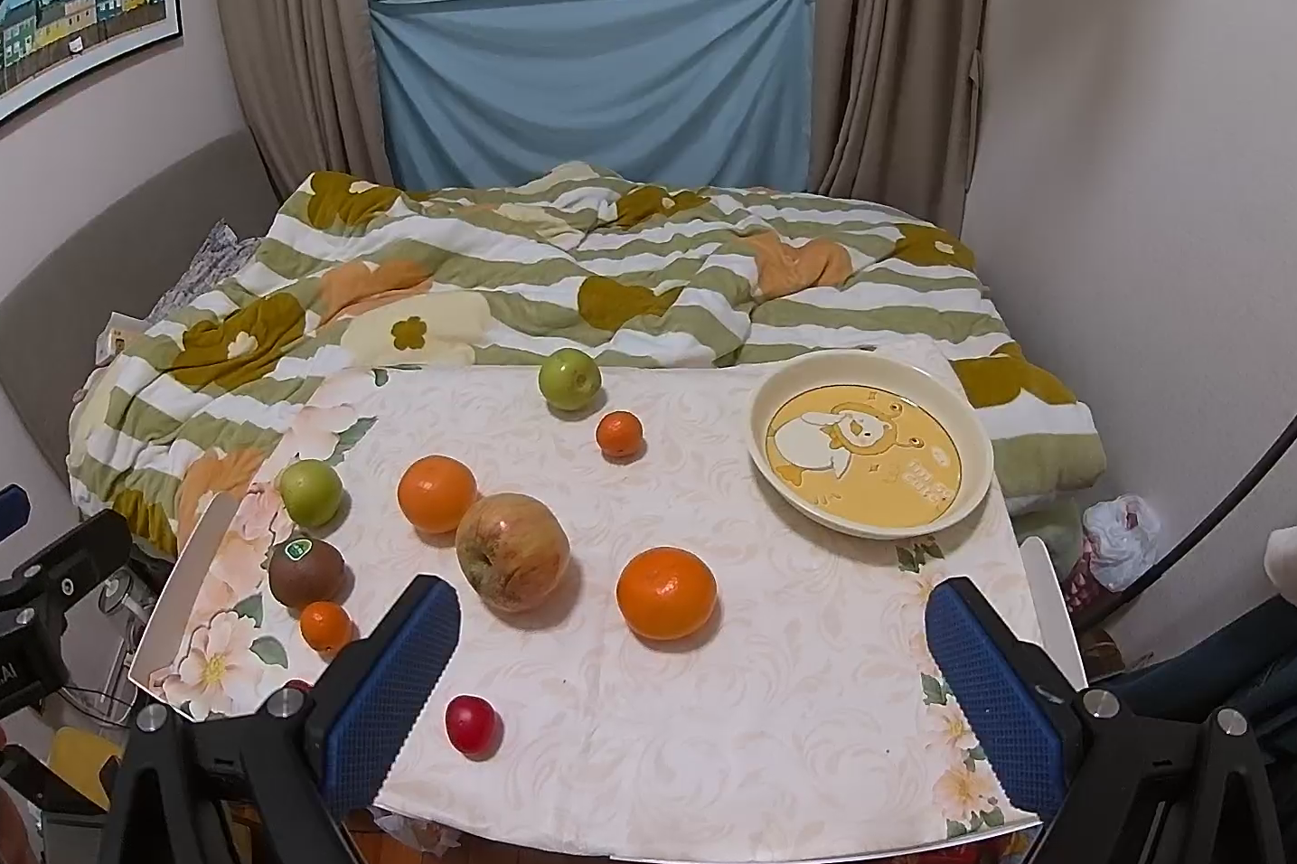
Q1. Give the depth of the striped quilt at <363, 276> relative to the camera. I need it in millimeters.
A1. approximately 927mm

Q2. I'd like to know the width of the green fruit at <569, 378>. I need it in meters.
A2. approximately 0.051m

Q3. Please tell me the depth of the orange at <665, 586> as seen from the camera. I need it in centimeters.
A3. approximately 30.8cm

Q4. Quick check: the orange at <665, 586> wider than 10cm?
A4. no

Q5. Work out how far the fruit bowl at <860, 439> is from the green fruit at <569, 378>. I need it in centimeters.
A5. approximately 24.4cm

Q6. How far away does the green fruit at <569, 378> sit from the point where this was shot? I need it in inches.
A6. approximately 17.7in

